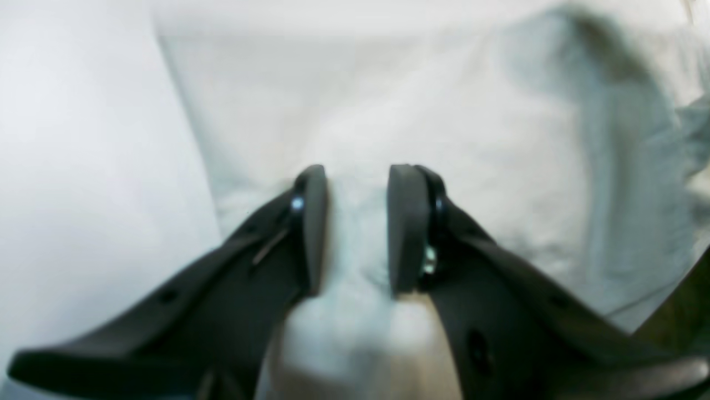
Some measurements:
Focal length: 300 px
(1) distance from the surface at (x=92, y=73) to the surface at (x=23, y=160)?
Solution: 1.4 inches.
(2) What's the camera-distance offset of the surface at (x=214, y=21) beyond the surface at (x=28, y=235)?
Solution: 1.2 inches.
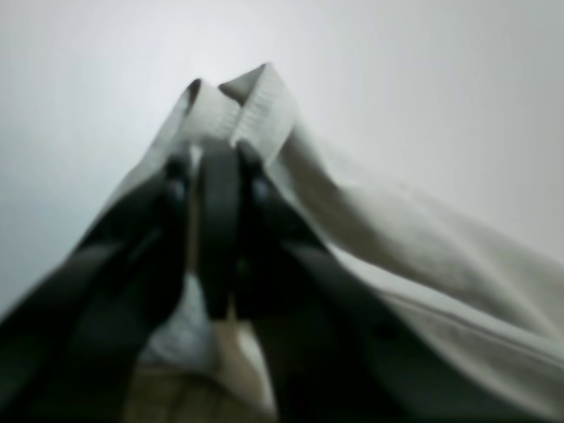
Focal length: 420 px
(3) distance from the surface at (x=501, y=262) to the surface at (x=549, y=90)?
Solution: 3.9 inches.
